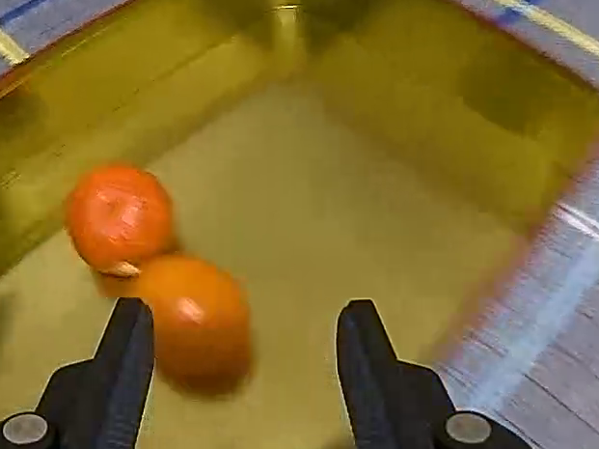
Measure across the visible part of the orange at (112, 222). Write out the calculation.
Real size ~ 3.6 cm
Opposite edges: (75, 249), (162, 186)
Apparent size = sqrt((162 - 75)**2 + (249 - 186)**2) = 107 px
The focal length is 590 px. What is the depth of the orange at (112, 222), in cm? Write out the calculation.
Distance = focal length * real size / apparent size = 590 * 3.6 / 107 = 19.9 cm
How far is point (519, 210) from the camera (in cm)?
21.1
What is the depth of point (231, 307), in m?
0.169
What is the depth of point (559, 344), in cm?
17.6
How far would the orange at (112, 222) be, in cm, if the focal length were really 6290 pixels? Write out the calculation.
Distance = focal length * real size / apparent size = 6290 * 3.6 / 107 = 211.6 cm
